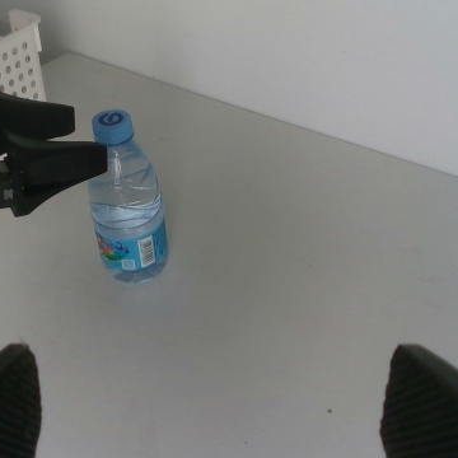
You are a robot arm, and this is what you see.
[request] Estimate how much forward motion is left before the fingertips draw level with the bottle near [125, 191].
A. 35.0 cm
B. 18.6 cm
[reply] A
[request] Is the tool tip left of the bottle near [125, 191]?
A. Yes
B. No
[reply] B
